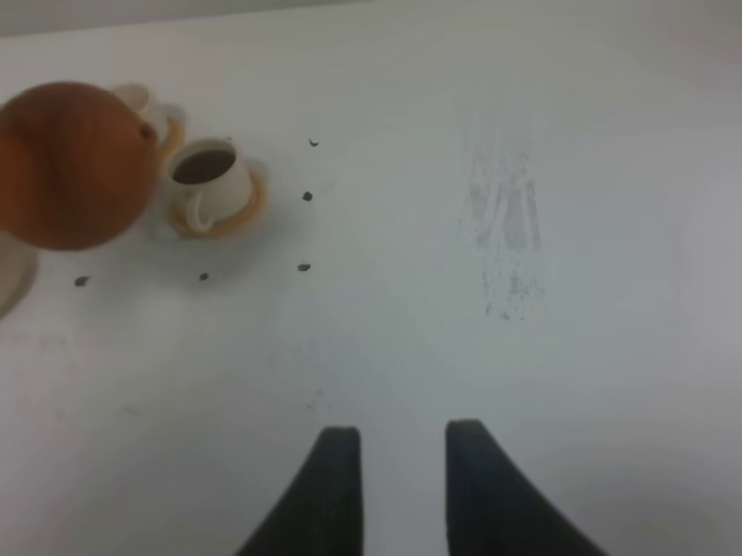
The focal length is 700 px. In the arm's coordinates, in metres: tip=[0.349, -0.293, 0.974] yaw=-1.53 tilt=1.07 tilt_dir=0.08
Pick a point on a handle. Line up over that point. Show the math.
Handle: pixel (197, 225)
Going straight down, the gripper lands: below the image
Offset right in the image ~ -0.143 m
Offset up in the image ~ 0.296 m
Image right, in the arm's axes = (cos(yaw), sin(yaw)) = (cos(-1.53), sin(-1.53)) = (0.041, -0.999)
Image up, in the arm's axes = (-sin(yaw), cos(yaw)) = (0.999, 0.041)
Move = offset right * image right + offset up * image up = -0.143 * (0.041, -0.999) + 0.296 * (0.999, 0.041) = (0.290, 0.155) m
Target = tip + move = (0.349, -0.293) + (0.290, 0.155) = (0.639, -0.138) m
Length of the move = sqrt(0.290**2 + 0.155**2) = 0.329 m
Lined up before the move (within 0.02 m)? 0.329 >= 0.02, so no
